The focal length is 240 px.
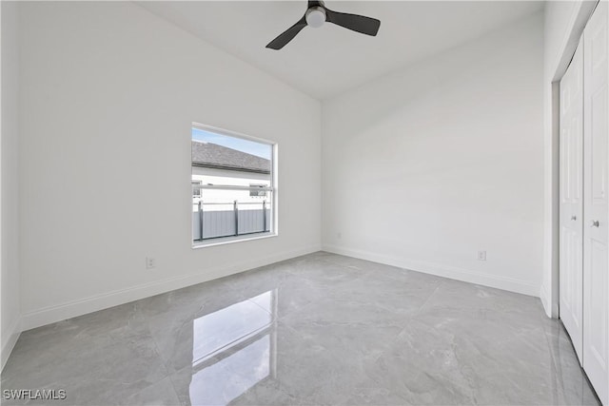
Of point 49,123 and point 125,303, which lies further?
point 125,303

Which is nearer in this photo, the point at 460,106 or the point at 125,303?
the point at 125,303

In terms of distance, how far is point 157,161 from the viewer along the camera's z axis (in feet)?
8.69

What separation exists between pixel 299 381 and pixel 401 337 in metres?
0.89

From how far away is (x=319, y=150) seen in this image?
4727 mm

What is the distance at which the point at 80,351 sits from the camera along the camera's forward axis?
1658 millimetres

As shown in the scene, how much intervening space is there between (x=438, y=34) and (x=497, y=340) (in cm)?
325

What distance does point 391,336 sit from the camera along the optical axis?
1.85m

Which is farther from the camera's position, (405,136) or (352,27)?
(405,136)

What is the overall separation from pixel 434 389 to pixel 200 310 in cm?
195

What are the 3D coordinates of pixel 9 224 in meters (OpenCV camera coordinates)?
(-2.12, 0.16, 1.72)

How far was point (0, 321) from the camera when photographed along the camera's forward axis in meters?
1.52

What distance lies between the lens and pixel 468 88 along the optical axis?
302 cm

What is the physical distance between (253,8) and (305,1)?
1.83 ft

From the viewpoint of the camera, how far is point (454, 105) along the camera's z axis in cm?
313

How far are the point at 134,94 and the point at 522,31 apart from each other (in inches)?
167

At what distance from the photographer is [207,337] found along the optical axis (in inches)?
72.4

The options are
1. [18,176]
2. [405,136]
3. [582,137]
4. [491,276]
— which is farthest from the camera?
[405,136]

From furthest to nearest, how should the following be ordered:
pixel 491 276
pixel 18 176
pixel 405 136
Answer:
pixel 405 136, pixel 491 276, pixel 18 176

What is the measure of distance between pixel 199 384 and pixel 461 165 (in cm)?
347

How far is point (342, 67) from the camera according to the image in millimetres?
3594

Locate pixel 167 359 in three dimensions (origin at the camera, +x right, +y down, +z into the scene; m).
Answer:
(-0.90, 1.03, 1.57)

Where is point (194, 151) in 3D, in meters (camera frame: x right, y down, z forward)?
(-1.41, -0.66, 3.06)
